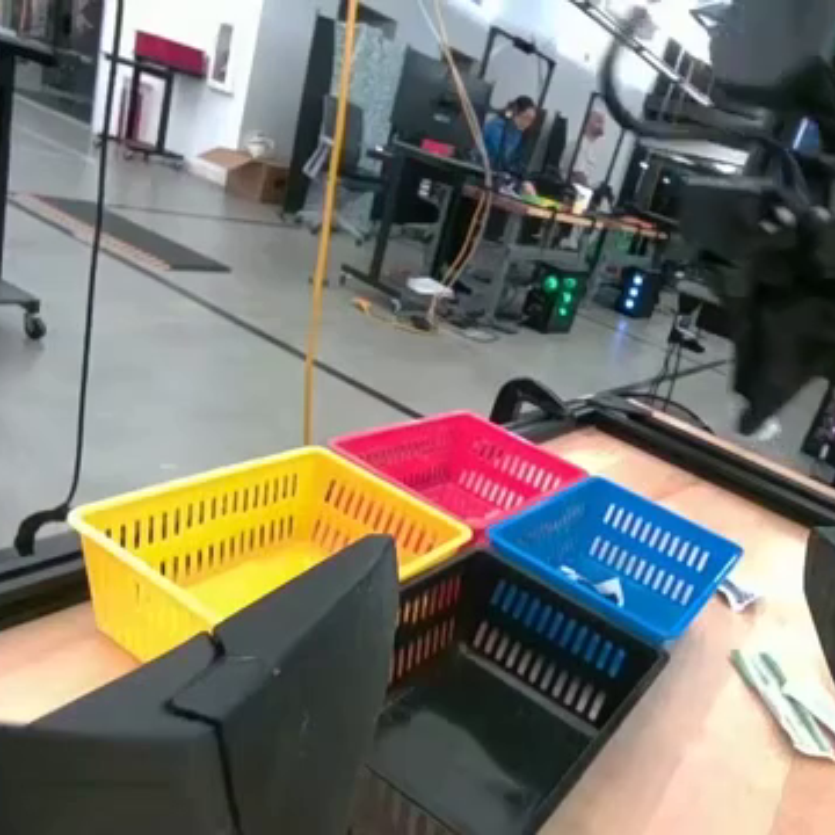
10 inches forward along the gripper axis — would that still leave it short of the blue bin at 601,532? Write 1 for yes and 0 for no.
1
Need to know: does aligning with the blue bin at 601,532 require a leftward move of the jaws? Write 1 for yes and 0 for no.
0
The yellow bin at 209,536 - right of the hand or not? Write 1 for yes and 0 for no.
0
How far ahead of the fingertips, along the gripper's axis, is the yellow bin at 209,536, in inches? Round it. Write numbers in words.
nine inches
